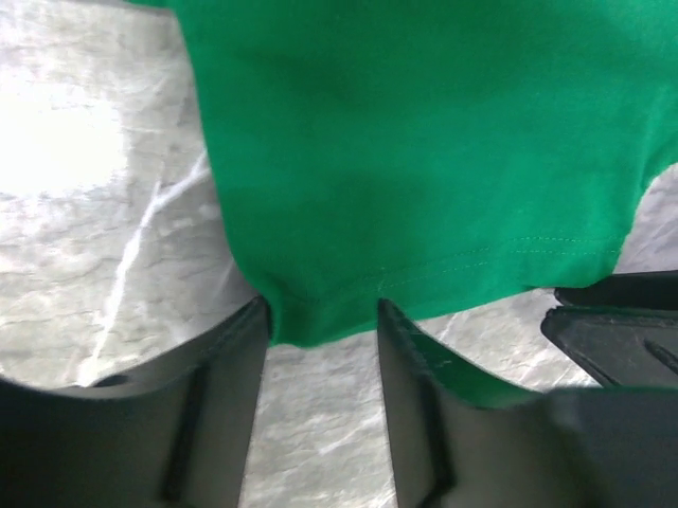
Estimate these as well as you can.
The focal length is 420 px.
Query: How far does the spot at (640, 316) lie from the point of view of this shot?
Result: 5.7 in.
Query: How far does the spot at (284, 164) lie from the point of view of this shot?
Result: 5.0 in.
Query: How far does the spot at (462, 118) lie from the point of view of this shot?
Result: 5.3 in.
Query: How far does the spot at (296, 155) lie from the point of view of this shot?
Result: 4.9 in.
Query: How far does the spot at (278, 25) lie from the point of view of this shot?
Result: 4.1 in.
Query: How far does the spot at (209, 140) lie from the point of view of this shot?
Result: 4.6 in.
